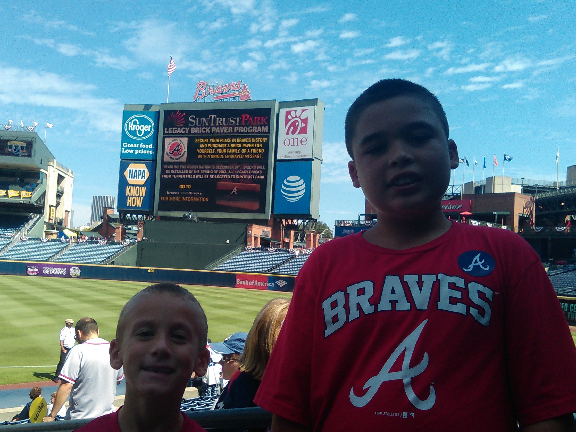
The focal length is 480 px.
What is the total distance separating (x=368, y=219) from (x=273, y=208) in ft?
49.0

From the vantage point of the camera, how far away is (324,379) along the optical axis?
139cm

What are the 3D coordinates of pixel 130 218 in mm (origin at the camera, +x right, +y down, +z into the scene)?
(-14113, 265, 41873)

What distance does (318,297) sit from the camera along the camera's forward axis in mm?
1475

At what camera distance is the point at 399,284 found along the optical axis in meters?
1.38

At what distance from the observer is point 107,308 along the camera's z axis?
1965 centimetres

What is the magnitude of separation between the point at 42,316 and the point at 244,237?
23387 millimetres

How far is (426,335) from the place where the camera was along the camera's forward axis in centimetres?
130

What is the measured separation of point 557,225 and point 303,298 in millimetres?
51712

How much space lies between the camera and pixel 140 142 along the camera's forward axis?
39.6 meters

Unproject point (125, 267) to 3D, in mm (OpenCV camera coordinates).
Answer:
(-12161, 3840, 34852)

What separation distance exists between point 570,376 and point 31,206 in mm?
61523

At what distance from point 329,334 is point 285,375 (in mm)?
185

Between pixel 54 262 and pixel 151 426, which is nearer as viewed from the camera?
pixel 151 426

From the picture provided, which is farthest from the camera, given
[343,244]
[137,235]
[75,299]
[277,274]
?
[137,235]

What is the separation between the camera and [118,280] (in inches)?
1371

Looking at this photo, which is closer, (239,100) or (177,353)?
(177,353)

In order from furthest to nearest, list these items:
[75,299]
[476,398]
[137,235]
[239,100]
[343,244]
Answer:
[137,235]
[239,100]
[75,299]
[343,244]
[476,398]

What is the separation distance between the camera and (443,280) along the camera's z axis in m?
1.36

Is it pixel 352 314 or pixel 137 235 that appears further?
pixel 137 235

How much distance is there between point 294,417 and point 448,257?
0.64m

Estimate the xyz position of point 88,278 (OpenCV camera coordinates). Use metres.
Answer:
(-15.01, 4.71, 34.97)

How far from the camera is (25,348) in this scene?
1232 centimetres
